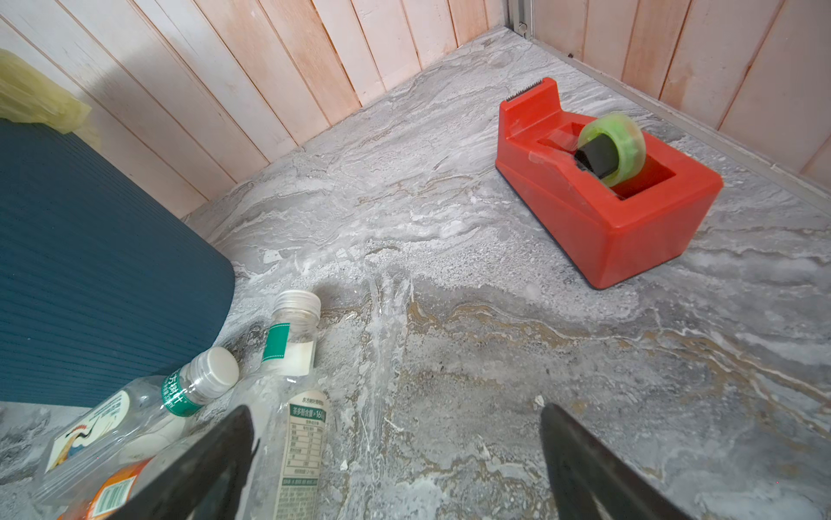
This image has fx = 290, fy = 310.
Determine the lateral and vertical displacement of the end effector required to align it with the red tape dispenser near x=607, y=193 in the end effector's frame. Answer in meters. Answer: Right 0.122 meters, up 0.042 meters
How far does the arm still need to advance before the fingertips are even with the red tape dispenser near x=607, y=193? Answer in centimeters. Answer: 9.8 centimeters
